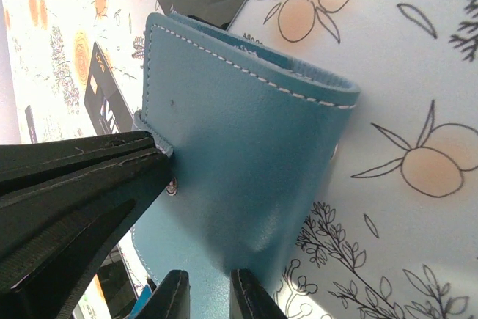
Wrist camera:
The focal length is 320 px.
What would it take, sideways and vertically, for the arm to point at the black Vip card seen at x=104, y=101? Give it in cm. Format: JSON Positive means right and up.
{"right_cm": -6.9, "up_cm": 2.9}

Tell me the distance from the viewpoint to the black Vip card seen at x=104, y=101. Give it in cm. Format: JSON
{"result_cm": 19.3}

